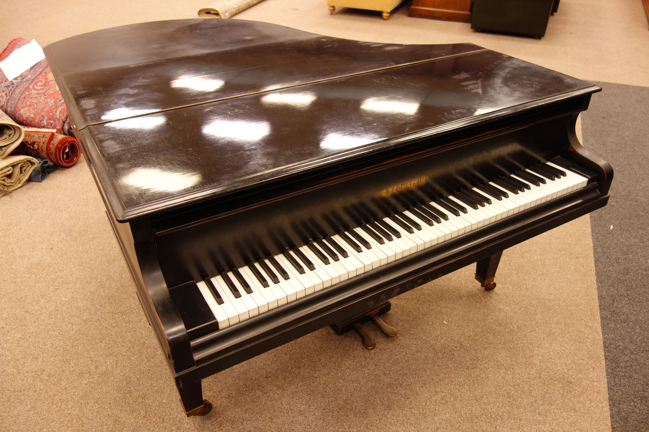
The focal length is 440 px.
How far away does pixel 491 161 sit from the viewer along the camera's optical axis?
181 centimetres

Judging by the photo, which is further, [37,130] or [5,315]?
[37,130]

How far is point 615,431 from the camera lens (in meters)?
1.84

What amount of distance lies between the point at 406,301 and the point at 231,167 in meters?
1.49

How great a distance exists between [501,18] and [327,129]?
17.8 ft

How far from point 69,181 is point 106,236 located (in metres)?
0.93

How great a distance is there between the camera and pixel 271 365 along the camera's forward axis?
212 cm

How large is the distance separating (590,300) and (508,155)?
119 cm

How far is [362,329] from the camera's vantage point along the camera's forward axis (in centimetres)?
222

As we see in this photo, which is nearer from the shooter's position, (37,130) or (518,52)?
(37,130)

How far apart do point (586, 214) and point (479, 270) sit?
4.02ft

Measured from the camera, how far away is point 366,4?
652cm

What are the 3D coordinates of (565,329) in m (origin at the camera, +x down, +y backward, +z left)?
(0.59, -2.29, -1.25)

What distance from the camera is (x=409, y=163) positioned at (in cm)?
158

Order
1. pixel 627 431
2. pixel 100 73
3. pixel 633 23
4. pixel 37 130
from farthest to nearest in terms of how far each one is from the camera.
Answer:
1. pixel 633 23
2. pixel 37 130
3. pixel 100 73
4. pixel 627 431

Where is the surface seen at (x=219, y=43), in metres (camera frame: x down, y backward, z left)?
(-1.04, -2.65, 0.64)

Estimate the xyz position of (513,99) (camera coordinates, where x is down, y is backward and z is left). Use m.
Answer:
(-0.47, -1.76, -0.76)

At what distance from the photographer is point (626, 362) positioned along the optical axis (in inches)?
83.4

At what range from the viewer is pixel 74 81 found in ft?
6.88

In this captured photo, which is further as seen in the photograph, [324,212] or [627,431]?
[627,431]

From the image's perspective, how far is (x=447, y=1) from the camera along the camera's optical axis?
650 centimetres

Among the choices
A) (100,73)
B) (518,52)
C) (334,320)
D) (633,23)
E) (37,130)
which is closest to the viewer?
(334,320)

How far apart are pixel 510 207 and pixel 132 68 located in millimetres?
1928
